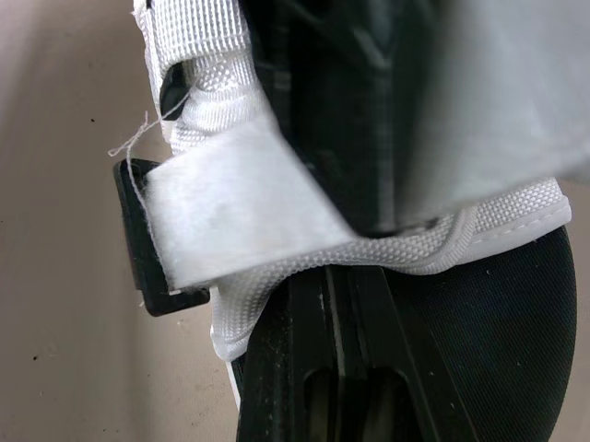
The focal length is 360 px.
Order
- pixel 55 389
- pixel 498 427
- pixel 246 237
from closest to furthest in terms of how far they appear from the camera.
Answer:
pixel 246 237, pixel 498 427, pixel 55 389

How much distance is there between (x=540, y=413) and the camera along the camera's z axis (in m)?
0.084

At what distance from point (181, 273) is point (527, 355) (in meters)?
0.081

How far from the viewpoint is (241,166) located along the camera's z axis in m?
0.064

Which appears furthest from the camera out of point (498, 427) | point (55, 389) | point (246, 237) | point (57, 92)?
point (57, 92)

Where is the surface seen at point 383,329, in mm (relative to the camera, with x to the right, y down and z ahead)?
(14, 18, 60)

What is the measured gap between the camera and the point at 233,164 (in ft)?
0.211

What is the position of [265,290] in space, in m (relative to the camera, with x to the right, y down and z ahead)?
(-0.006, 0.012, 0.067)

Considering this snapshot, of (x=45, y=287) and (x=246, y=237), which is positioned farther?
(x=45, y=287)

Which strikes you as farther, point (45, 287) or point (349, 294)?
point (45, 287)

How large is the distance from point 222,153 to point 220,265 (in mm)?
20

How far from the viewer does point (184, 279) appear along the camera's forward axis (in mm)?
61

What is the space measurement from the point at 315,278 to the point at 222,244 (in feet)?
0.060

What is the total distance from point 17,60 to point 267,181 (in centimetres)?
16.2

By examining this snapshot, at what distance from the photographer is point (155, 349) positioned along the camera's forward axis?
10.5 centimetres

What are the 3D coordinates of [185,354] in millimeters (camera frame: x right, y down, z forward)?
(-32, 38, 103)

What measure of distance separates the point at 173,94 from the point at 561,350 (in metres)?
0.108

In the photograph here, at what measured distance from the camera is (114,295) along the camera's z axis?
0.112m

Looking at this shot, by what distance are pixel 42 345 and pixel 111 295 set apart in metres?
0.024

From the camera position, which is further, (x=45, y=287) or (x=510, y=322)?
(x=45, y=287)

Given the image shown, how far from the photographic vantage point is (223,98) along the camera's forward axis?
0.238 feet

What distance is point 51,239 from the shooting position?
0.121 metres

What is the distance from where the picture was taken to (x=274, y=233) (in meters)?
0.060
